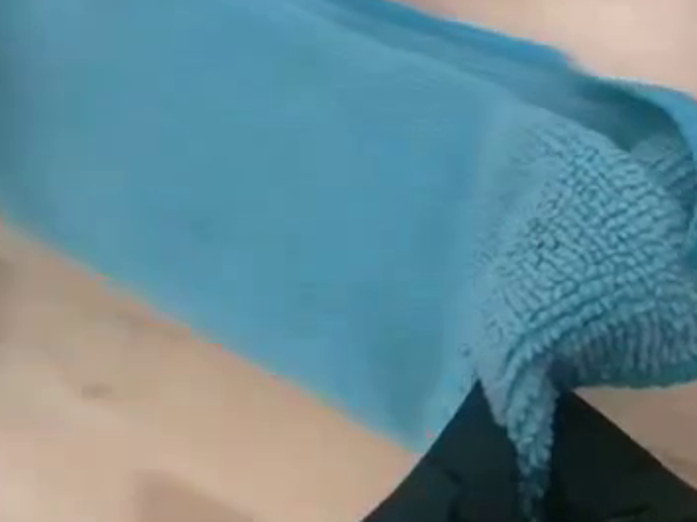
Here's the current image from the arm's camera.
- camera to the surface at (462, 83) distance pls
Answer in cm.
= 16.0
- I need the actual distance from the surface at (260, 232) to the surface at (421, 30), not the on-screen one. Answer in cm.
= 7.3
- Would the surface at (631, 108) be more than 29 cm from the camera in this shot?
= No
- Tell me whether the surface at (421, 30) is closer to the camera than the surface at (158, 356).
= Yes
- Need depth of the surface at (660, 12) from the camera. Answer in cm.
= 14.6
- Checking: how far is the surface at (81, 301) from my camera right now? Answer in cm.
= 23.9
